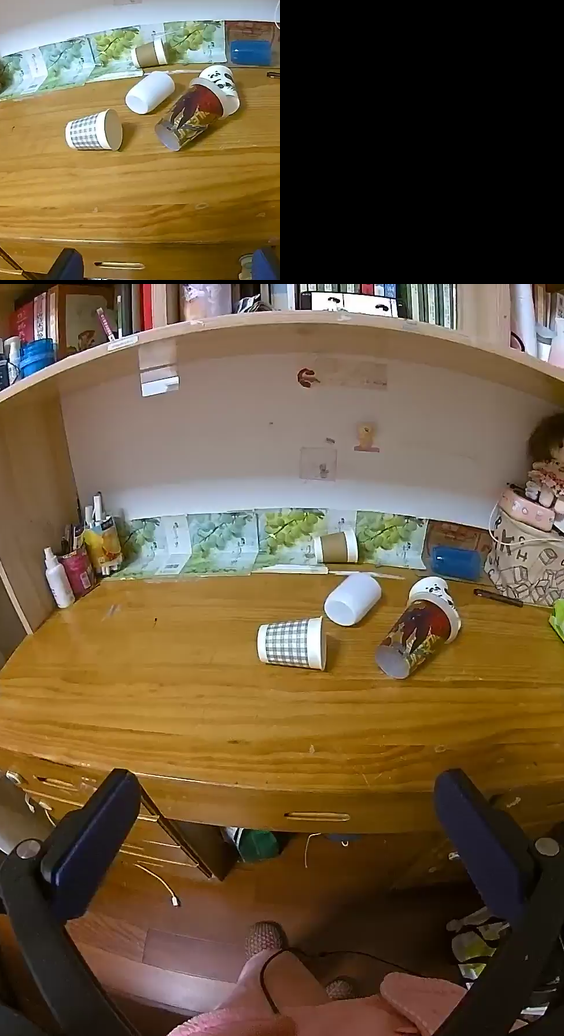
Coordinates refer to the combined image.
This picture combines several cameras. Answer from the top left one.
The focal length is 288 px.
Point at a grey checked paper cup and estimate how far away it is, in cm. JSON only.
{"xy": [93, 130], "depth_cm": 45.1}
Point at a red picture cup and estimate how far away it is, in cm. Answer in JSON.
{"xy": [192, 117], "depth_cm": 44.3}
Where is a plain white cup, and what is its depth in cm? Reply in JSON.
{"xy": [149, 91], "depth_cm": 53.1}
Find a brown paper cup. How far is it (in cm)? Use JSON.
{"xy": [149, 53], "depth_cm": 65.9}
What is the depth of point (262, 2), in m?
0.590
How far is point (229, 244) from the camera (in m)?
0.361
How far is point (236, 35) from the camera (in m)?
0.666
